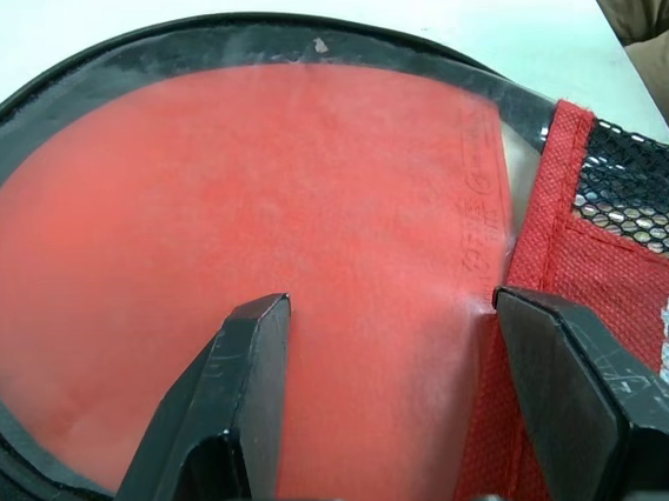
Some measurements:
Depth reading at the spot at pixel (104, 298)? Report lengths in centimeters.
approx. 11.4 centimeters
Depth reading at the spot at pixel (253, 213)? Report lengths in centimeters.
approx. 12.9 centimeters
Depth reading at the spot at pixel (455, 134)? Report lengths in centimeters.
approx. 14.1 centimeters
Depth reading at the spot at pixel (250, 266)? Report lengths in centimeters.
approx. 12.0 centimeters
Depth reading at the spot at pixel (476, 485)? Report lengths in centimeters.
approx. 8.7 centimeters
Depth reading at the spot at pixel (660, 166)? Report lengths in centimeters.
approx. 12.1 centimeters
